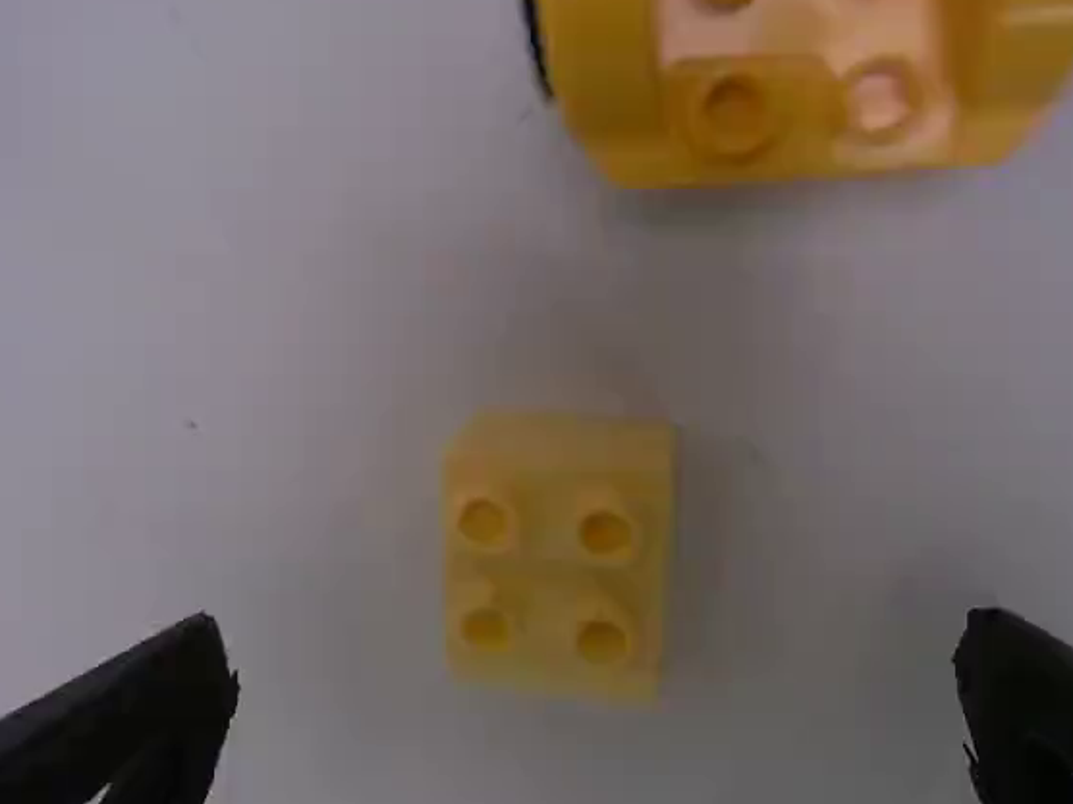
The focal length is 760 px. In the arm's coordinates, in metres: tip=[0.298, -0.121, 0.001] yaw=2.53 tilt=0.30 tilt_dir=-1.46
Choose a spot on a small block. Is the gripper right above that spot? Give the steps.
Small block: at (543, 577)
Going straight down, the gripper lands at: (609, 618)
Offset right in the picture ≈ -0.009 m
Offset up in the picture ≈ 0.004 m
Picture right, in the arm's axes = (cos(yaw), sin(yaw)) = (cos(2.53), sin(2.53)) = (-0.819, 0.574)
Picture up, in the arm's axes = (-sin(yaw), cos(yaw)) = (-0.574, -0.819)
Move = offset right × picture right + offset up × picture up = -0.009 × (-0.819, 0.574) + 0.004 × (-0.574, -0.819) = (0.005, -0.008) m
Target = tip + move = (0.298, -0.121) + (0.005, -0.008) = (0.303, -0.129) m
Distance to move = √(0.005² + (-0.008)²) = 0.009 m
Lined up (within 0.02 m)? 0.009 < 0.02, so yes
